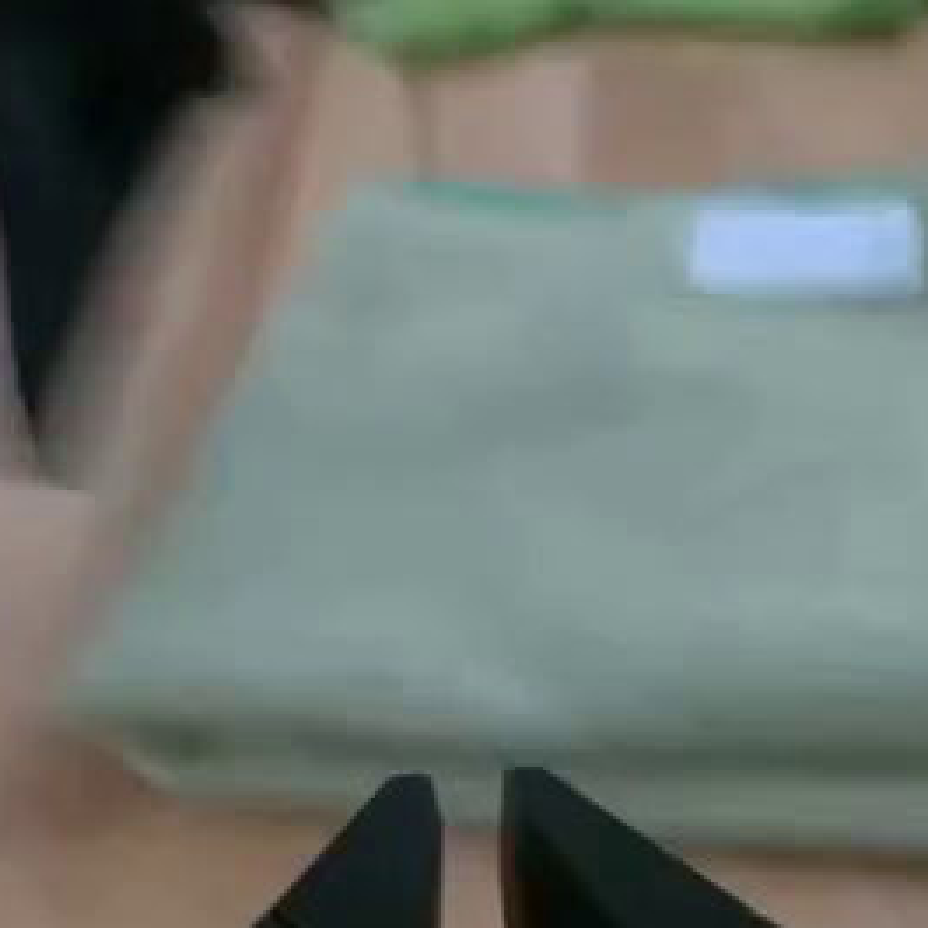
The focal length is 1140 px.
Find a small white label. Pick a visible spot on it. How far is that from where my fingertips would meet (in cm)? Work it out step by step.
Where the fingertips would meet: pixel (463, 813), depth ≈ 10.9 cm
Small white label: pixel (772, 250), depth ≈ 26.2 cm
Ahead = object depth − fingertip depth = 26.2 − 10.9 = 15.3 cm
Right of the fingertips ≈ 8.7 cm
Down from the fingertips ≈ -10.4 cm
Straight-line distance = √(ahead² + right² + down²) = √(15.3² + 8.7² + (-10.4)²) = 20.4 cm
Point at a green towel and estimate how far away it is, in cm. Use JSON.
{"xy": [779, 562], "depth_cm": 17.7}
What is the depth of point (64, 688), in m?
0.21
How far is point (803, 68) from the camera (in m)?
0.41
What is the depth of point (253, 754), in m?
0.18
